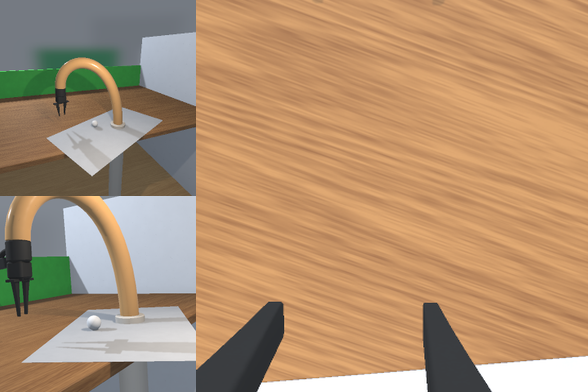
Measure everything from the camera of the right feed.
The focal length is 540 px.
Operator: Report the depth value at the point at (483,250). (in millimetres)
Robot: 187 millimetres
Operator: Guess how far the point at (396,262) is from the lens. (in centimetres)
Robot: 18.8 centimetres
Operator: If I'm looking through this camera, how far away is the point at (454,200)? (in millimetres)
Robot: 184 millimetres
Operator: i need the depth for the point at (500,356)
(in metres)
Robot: 0.193 metres
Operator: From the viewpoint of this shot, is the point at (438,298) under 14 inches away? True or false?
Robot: True
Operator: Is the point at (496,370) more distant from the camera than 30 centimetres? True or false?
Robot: False
